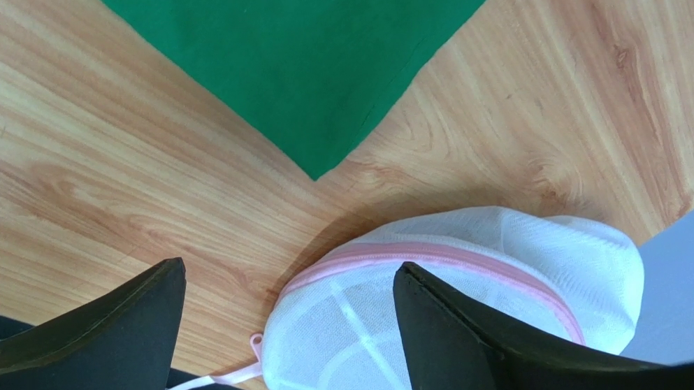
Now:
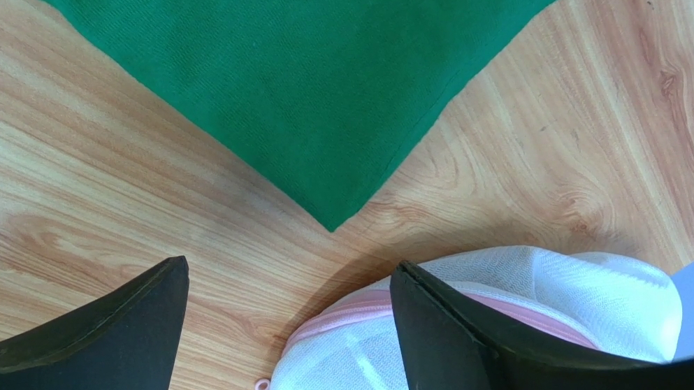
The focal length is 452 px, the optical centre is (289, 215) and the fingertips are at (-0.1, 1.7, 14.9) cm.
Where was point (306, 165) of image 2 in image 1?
[291, 119]
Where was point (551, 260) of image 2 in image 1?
[520, 219]
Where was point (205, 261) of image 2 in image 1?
[203, 213]
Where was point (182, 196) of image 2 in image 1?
[183, 150]
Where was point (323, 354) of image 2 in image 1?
[311, 303]
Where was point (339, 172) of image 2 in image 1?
[323, 131]
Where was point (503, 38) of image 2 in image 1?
[465, 11]
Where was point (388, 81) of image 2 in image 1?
[364, 47]
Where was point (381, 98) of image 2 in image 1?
[358, 63]
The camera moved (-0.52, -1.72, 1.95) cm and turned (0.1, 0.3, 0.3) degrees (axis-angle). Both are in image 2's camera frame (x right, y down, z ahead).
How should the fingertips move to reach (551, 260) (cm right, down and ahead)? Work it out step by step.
In image 1: (520, 219)
Lens distortion: small
With the camera's turn undone = (520, 219) rotated by (-0.1, -0.3, -0.3) degrees = (517, 219)
Parallax in y = 219 - 260 = -41 px
Pixels from centre = 219 - 215 = 4 px
Depth = (focal length · move down - pixels from centre · move ahead) / parallax = (452 · (-1.72) - 4 · 1.95) / (-41) = (-777.44 - 7.8) / (-41) = -785.24 / (-41) = 19.2 cm
Right of the camera = (x - centre x) · depth / focal length = (551 - 289) · 19.2 / 452 = 11.1 cm
Down from the camera = (y - centre y) · depth / focal length = (260 - 215) · 19.2 / 452 = 1.9 cm
From the fingertips = (right, down, depth) - fingertips = (11.1, 1.9, 19.2) - (-0.1, 1.7, 14.9) = (11.2, 0.2, 4.3) cm
Is that point where the fingertips would close? no
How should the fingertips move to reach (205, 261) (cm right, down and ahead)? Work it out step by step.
In image 1: (203, 213)
Lens distortion: small
With the camera's turn undone = (203, 213) rotated by (-0.1, -0.3, -0.3) degrees = (201, 214)
Parallax in y = 214 - 261 = -47 px
Pixels from centre = 214 - 215 = -1 px
Depth = (focal length · move down - pixels from centre · move ahead) / parallax = (452 · (-1.72) - (-1) · 1.95) / (-47) = (-777.44 - (-1.95)) / (-47) = -775.49 / (-47) = 16.5 cm
Right of the camera = (x - centre x) · depth / focal length = (205 - 289) · 16.5 / 452 = -3.1 cm
Down from the camera = (y - centre y) · depth / focal length = (261 - 215) · 16.5 / 452 = 1.7 cm
From the fingertips = (right, down, depth) - fingertips = (-3.1, 1.7, 16.5) - (-0.1, 1.7, 14.9) = (-3.0, 0.0, 1.6) cm
Is that point where the fingertips would close? maybe
